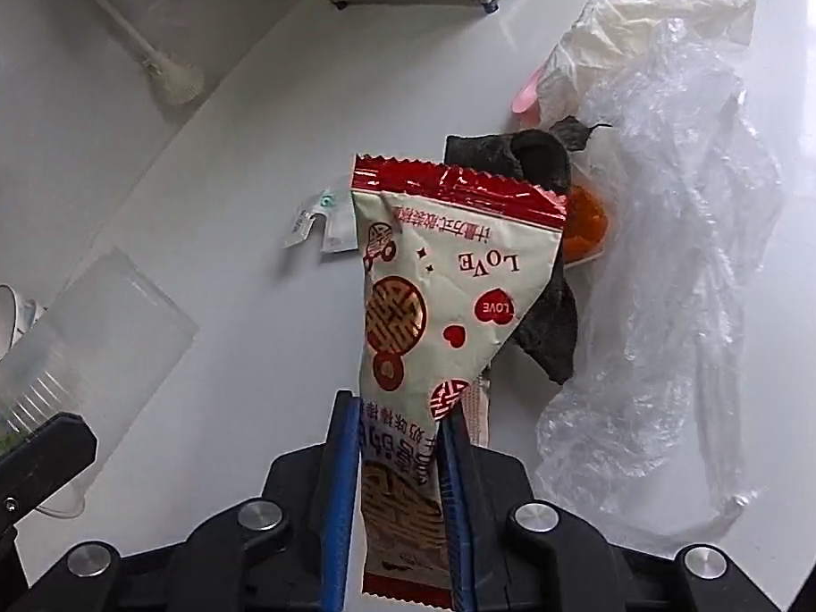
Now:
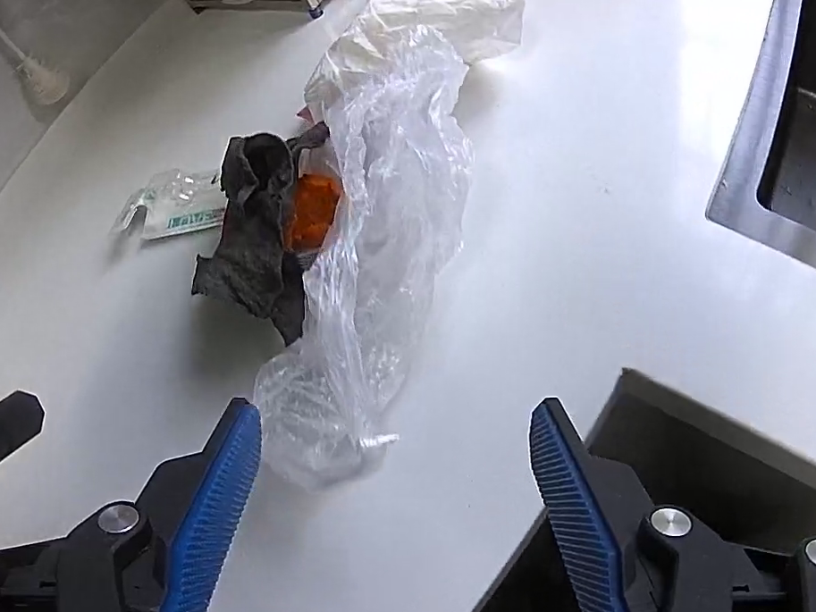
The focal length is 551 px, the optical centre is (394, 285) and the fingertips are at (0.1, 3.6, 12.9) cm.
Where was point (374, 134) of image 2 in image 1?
[658, 137]
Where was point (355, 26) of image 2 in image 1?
[591, 16]
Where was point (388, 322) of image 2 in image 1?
[681, 350]
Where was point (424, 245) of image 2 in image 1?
[730, 263]
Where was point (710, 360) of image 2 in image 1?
out of view
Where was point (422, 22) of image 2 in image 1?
[660, 16]
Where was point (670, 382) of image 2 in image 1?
out of view
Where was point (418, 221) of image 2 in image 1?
[725, 237]
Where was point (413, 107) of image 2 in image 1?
[703, 109]
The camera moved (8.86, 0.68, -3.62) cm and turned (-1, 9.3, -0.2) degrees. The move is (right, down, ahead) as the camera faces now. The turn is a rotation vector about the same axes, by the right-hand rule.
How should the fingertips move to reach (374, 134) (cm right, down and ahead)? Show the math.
In image 1: (658, 137)
Lens distortion: too large to triangulate
Depth by eye ≈ 24.1 cm
Right of the camera ≈ -0.9 cm
Down from the camera ≈ -6.8 cm
Offset = (right, down, depth) − fingertips = (-0.9, -6.8, 24.1) − (0.1, 3.6, 12.9) = (-1.0, -10.4, 11.2) cm
Would closing now pinch that exact spot? no
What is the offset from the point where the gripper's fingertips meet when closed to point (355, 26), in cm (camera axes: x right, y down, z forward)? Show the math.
In image 1: (591, 16)
Lens distortion: too large to triangulate
Depth by eye ≈ 31.2 cm
Right of the camera ≈ -2.4 cm
Down from the camera ≈ -15.9 cm
Offset = (right, down, depth) − fingertips = (-2.4, -15.9, 31.2) − (0.1, 3.6, 12.9) = (-2.5, -19.5, 18.3) cm
Would closing now pinch that exact spot? no
